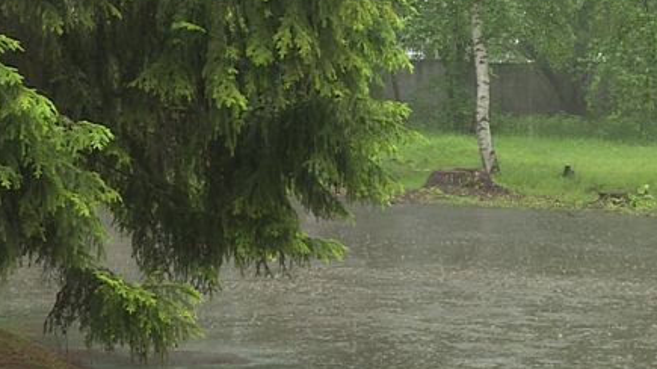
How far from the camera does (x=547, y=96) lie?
45.9 metres

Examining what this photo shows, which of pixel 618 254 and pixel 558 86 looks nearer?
pixel 618 254

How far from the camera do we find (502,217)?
23.6 m

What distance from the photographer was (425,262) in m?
17.7

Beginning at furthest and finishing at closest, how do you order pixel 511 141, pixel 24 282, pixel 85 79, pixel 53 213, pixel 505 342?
pixel 511 141
pixel 24 282
pixel 505 342
pixel 85 79
pixel 53 213

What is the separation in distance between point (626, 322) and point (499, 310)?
1.46m

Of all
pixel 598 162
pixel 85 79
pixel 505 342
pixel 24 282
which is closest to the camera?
pixel 85 79

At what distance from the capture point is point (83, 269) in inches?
332

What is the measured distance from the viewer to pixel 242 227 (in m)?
9.34

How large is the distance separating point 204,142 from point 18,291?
23.5 ft

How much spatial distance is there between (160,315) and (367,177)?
68.7 inches

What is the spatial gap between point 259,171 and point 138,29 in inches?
51.4

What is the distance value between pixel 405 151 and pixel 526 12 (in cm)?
831

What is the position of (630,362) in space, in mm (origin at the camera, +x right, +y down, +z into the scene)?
(2687, 1578, 11333)

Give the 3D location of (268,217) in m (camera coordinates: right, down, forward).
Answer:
(-0.44, 0.23, 9.26)

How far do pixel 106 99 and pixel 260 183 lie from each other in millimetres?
1232

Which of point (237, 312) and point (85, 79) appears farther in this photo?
point (237, 312)

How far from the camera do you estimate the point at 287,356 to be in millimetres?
11962

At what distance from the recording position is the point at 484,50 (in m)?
28.7

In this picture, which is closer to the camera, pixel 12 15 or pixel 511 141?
pixel 12 15

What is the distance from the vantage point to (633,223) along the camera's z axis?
73.2 feet

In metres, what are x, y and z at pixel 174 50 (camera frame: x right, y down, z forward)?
(-1.04, -0.90, 8.64)

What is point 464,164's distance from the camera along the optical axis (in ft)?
111
